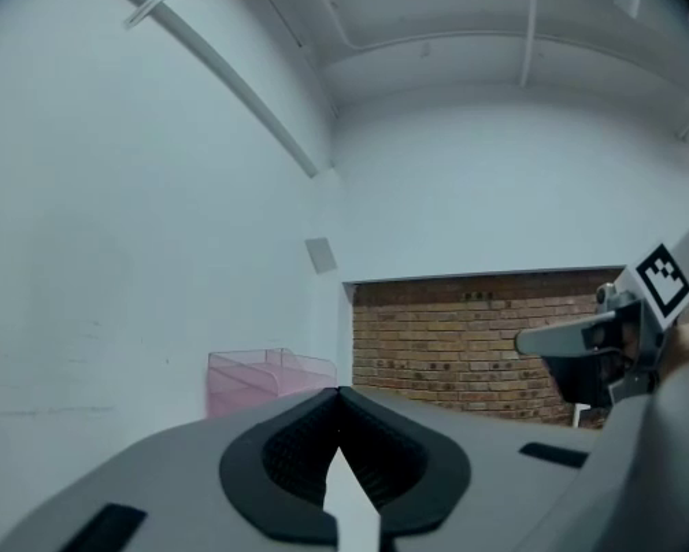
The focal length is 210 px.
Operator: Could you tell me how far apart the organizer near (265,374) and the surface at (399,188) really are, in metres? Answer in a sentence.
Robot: The distance of the organizer near (265,374) from the surface at (399,188) is about 1.228 metres.
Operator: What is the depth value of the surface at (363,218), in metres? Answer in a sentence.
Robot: From where the picture was taken, the surface at (363,218) is about 1.246 metres away.
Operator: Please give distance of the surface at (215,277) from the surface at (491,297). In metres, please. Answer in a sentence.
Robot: The surface at (215,277) and the surface at (491,297) are 1.332 metres apart.
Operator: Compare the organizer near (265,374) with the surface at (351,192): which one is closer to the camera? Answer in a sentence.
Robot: From the camera's viewpoint, the closer of the organizer near (265,374) and the surface at (351,192) is the organizer near (265,374).
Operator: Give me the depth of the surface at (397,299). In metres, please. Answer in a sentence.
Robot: The estimated depth of the surface at (397,299) from the camera is 1.224 metres.
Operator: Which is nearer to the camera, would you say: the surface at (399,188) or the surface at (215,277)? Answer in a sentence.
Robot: Between the surface at (399,188) and the surface at (215,277), the one that comes first in depth is the surface at (215,277).
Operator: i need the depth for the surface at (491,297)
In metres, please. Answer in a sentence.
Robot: The camera sees the surface at (491,297) at a depth of 1.035 metres.
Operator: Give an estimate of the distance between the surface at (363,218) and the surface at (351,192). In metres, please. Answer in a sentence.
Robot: In the real scene, the surface at (363,218) and the surface at (351,192) are separated by 0.225 metres, point to point.
